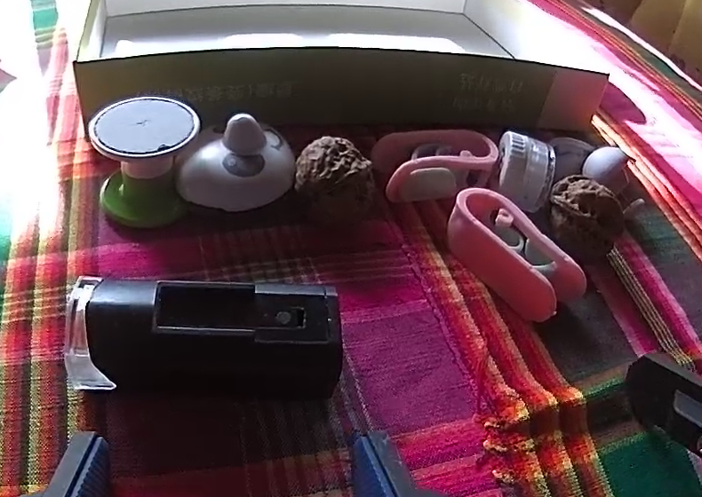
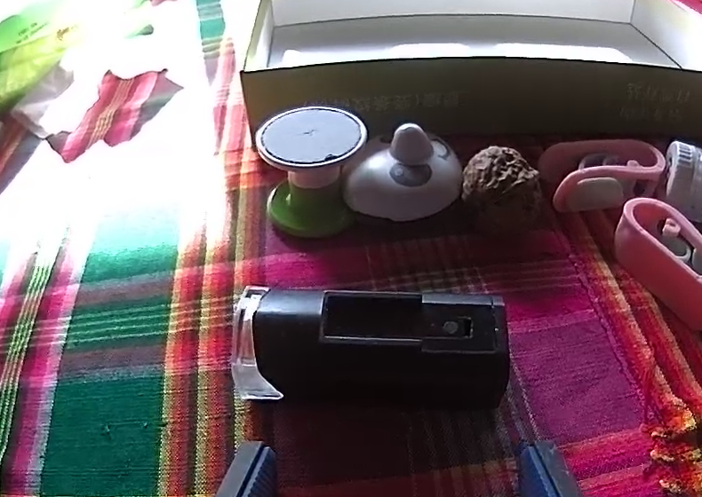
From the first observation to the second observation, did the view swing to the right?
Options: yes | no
no
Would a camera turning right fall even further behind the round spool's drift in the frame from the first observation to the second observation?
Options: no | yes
no
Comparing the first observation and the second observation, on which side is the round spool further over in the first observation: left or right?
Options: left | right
left
